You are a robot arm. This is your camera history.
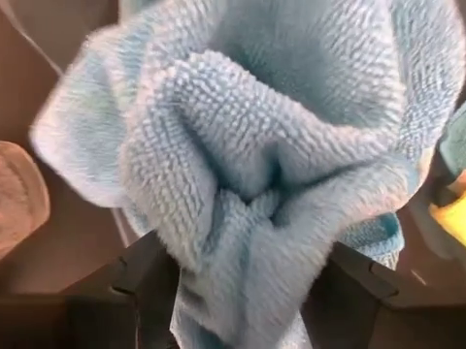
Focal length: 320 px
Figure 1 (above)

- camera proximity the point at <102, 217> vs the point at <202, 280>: the point at <202, 280>
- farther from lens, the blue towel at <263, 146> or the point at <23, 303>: the blue towel at <263, 146>
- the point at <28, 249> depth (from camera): 260 mm
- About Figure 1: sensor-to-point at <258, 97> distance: 74 mm
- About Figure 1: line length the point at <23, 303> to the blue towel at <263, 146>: 58 mm
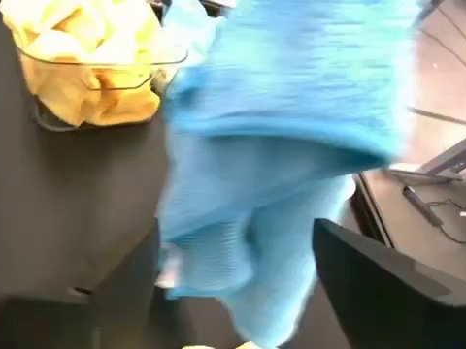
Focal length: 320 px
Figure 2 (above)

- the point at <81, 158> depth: 334 mm
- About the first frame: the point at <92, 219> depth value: 248 mm
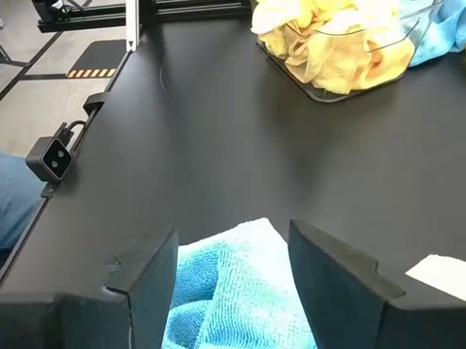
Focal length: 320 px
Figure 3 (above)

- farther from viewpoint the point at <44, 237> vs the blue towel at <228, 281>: the point at <44, 237>
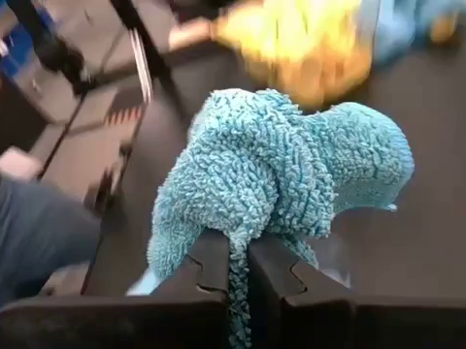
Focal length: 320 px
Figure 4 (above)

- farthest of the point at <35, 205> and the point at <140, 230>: the point at <35, 205>
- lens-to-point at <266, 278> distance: 68 mm
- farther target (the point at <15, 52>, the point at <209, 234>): the point at <15, 52>
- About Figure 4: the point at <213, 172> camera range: 96 mm
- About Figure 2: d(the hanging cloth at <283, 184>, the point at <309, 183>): 8 mm
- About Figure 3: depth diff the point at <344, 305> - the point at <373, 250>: -242 mm
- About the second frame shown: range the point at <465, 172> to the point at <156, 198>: 2950 mm
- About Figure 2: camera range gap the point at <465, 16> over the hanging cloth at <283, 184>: 4112 mm
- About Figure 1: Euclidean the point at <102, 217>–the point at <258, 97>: 212 mm
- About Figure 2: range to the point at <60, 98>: 311 mm
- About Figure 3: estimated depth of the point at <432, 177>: 363 mm
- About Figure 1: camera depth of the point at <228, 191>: 82 mm
